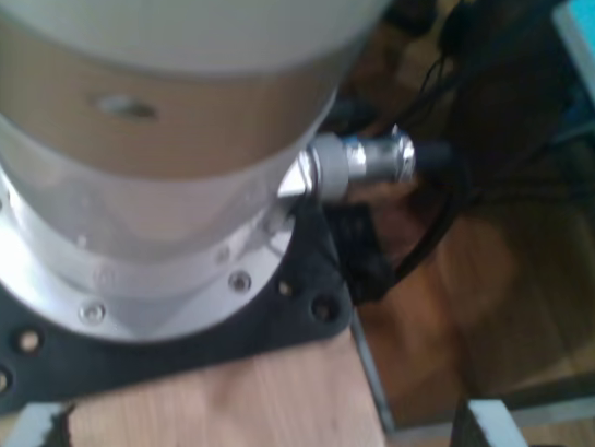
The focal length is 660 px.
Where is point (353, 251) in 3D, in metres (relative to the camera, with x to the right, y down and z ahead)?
(0.023, 0.012, 0.273)

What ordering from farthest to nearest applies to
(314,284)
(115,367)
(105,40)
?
(314,284) > (115,367) > (105,40)

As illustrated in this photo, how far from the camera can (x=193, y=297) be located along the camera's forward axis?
0.613 feet

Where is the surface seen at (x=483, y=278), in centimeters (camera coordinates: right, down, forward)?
(33.6, 9.9, 121.7)

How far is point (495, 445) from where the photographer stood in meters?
0.110

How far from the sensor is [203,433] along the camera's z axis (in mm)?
241

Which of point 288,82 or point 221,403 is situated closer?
point 288,82

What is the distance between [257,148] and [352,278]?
0.158m

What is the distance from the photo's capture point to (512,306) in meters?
1.213

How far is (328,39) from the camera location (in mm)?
99

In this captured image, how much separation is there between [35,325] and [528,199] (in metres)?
1.209

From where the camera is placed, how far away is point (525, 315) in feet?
3.986

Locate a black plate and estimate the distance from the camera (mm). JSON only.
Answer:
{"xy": [146, 355], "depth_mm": 227}

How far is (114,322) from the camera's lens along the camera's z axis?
0.211m

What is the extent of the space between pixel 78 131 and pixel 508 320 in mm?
1183

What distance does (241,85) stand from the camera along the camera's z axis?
0.324 ft

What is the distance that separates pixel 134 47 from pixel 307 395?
7.52 inches

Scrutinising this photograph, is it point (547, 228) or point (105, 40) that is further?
point (547, 228)
